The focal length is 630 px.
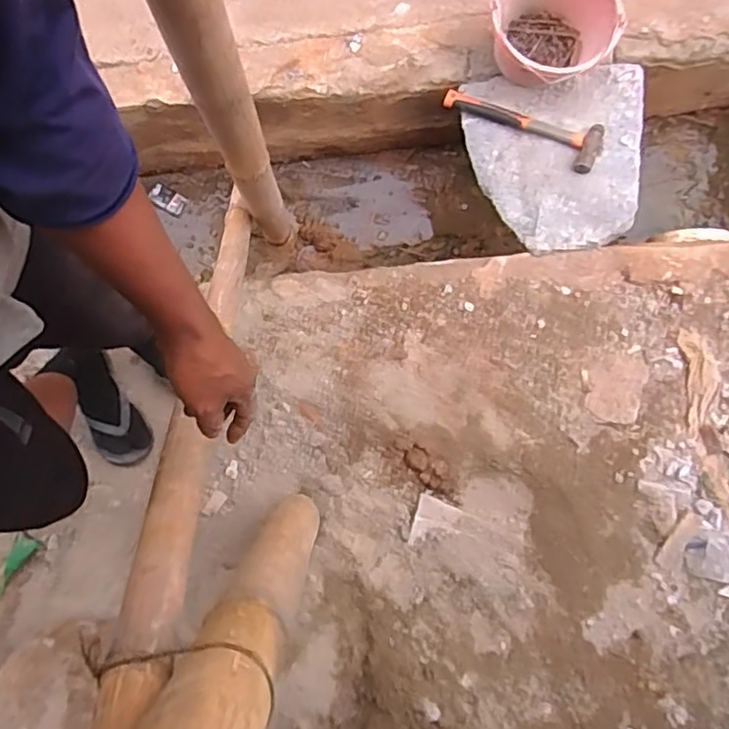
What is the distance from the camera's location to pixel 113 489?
114.4 cm

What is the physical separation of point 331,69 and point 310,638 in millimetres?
1126

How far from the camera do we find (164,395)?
1237 millimetres

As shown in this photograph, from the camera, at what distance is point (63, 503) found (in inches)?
29.85

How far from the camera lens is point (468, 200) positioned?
5.611ft

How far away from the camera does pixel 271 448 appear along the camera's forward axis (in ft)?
3.981

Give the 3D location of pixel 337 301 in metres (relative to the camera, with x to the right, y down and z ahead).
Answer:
(-0.058, -0.132, 1.293)

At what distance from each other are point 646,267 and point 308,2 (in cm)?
94.8

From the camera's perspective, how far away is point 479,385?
1.276 meters

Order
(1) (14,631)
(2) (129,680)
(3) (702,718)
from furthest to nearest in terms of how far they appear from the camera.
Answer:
(3) (702,718) > (1) (14,631) > (2) (129,680)

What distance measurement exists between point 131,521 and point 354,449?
0.422 m

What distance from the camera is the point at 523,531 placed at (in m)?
1.275

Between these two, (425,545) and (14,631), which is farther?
(425,545)

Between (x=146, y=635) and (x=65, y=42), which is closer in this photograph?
(x=65, y=42)

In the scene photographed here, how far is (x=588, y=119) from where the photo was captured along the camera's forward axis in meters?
1.338

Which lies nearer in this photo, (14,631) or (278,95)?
(14,631)

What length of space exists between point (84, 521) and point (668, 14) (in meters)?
1.598

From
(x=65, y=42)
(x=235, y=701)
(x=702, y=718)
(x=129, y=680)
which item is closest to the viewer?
(x=65, y=42)

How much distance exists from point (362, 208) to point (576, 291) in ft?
2.066

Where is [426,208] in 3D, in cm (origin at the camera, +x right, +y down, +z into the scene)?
(16.5, -42.8, 170.4)

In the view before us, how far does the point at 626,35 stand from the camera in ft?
4.557

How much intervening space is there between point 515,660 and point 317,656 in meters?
0.354

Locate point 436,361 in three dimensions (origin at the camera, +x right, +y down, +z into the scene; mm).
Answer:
(139, -12, 1280)
